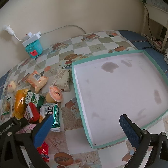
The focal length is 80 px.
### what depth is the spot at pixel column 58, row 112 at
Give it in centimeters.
I'd say 18.0 cm.

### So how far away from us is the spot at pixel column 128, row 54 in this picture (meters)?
It's roughly 0.247 m from the lens.

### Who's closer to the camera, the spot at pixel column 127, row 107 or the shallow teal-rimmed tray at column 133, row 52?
The spot at pixel column 127, row 107, by the look of it.

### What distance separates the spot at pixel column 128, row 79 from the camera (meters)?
Somewhere near 0.208 m.

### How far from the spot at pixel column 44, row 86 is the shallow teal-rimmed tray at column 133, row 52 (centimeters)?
About 34.9 cm.

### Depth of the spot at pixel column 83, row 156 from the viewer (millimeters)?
Close to 123 mm.

